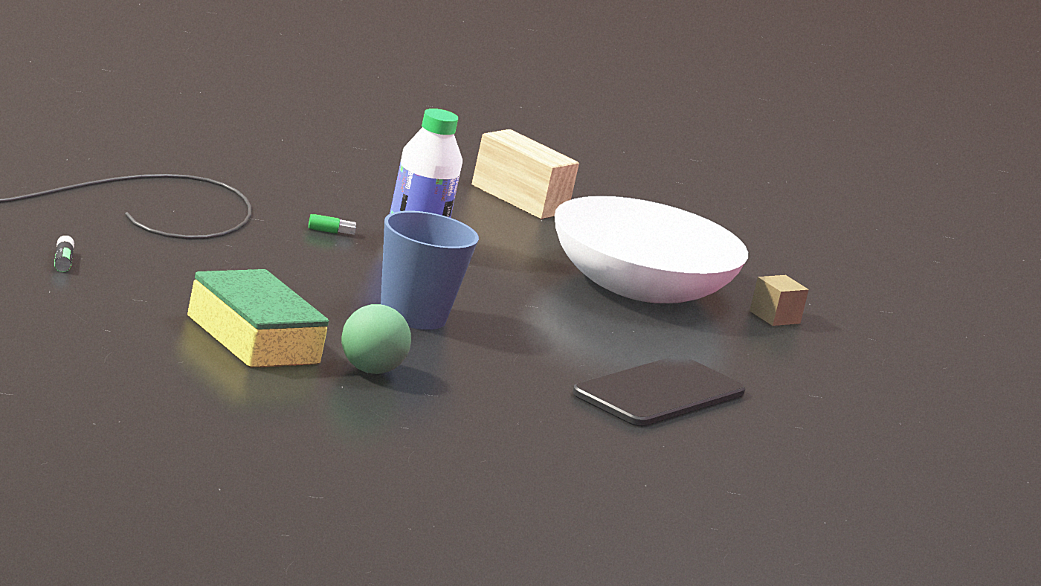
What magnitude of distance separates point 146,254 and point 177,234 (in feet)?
0.193

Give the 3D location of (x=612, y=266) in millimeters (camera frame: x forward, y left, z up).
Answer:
(3611, -80, 23)

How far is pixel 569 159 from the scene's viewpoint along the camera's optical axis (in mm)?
3824

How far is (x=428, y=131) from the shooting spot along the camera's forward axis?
142.91 inches

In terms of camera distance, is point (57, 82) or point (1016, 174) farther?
point (1016, 174)

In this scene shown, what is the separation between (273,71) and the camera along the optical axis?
4.057 m

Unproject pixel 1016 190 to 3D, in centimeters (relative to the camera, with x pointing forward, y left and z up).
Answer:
(419.7, -50.5, 10.4)

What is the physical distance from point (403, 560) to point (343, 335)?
0.357 m

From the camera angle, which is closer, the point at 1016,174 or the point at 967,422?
the point at 967,422

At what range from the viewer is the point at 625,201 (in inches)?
147.99

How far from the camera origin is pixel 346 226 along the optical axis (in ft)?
12.001

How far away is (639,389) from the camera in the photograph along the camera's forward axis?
344.1 centimetres

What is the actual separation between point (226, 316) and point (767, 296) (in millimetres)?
563

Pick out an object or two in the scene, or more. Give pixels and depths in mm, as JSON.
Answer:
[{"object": "block", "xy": [524, 172], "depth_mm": 3817}, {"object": "phone", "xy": [659, 390], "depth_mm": 3447}]

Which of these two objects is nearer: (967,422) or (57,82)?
(967,422)

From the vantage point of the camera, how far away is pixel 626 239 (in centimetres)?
375.4

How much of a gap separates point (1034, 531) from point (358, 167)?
0.811 m

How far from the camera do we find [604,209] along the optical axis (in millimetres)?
3751
